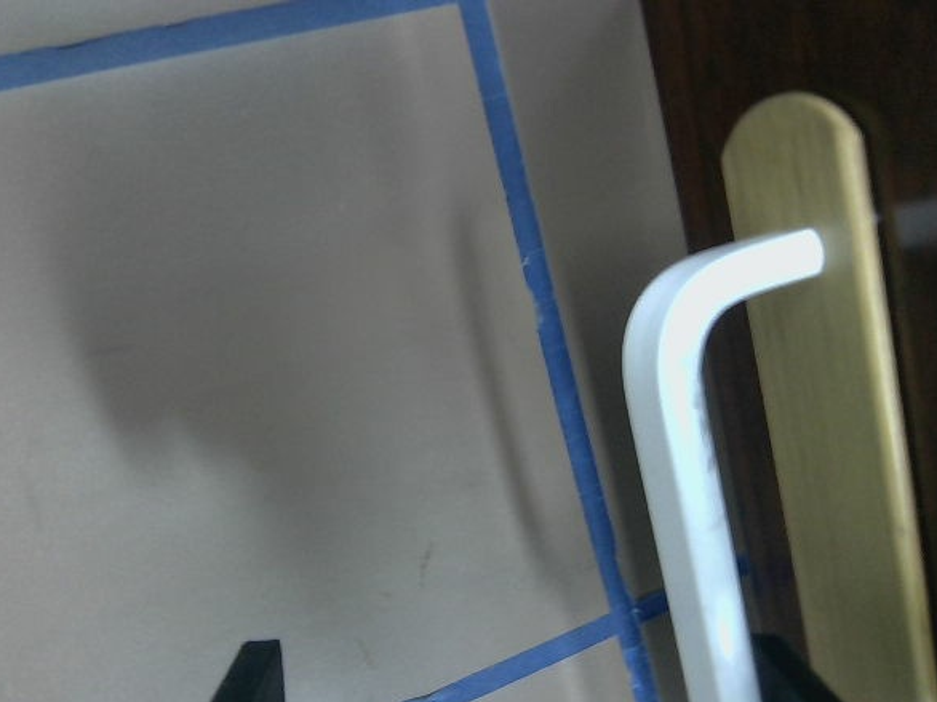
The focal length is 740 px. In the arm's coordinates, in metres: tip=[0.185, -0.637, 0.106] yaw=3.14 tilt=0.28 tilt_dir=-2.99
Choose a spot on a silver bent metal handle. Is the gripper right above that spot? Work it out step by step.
Silver bent metal handle: at (678, 307)
Going straight down, the gripper lands at: (398, 525)
Offset right in the picture ~ 0.039 m
Offset up in the picture ~ 0.073 m
Picture right, in the arm's axes = (cos(yaw), sin(yaw)) = (cos(3.14), sin(3.14)) = (-1.000, 0.002)
Picture up, in the arm's axes = (-sin(yaw), cos(yaw)) = (-0.002, -1.000)
Move = offset right * picture right + offset up * picture up = 0.039 * (-1.000, 0.002) + 0.073 * (-0.002, -1.000) = (-0.039, -0.073) m
Target = tip + move = (0.185, -0.637) + (-0.039, -0.073) = (0.146, -0.710) m
Distance to move = sqrt((-0.039)**2 + (-0.073)**2) = 0.083 m
Lined up (within 0.02 m)? 0.083 >= 0.02, so no
